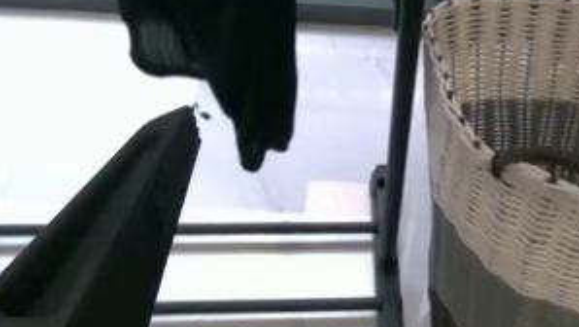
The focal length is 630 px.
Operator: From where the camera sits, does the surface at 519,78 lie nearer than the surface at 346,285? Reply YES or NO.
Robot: YES
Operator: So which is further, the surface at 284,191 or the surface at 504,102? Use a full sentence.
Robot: Between the surface at 284,191 and the surface at 504,102, the one lying at greater depth is the surface at 284,191.
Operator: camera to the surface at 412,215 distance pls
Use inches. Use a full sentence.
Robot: Looking through the camera, the surface at 412,215 is about 43.8 inches away.
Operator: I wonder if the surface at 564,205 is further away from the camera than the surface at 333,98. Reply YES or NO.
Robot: NO
